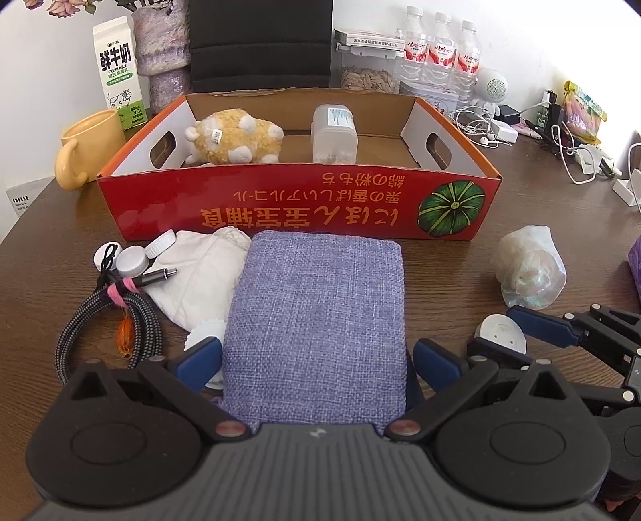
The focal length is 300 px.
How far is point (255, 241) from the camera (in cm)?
19.0
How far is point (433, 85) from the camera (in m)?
0.478
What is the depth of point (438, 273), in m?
0.224
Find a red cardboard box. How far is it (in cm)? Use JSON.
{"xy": [281, 209], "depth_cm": 21.6}
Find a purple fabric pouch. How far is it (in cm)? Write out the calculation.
Pixel: (317, 313)
Endpoints: (225, 330), (405, 336)
Span in the image = sqrt((405 - 225)^2 + (336 - 330)^2) = 180 px
Physical span ≈ 9.4 cm
Distance from the camera = focal length * physical span / span in the image = 300 * 9.4 / 180 = 15.7 cm
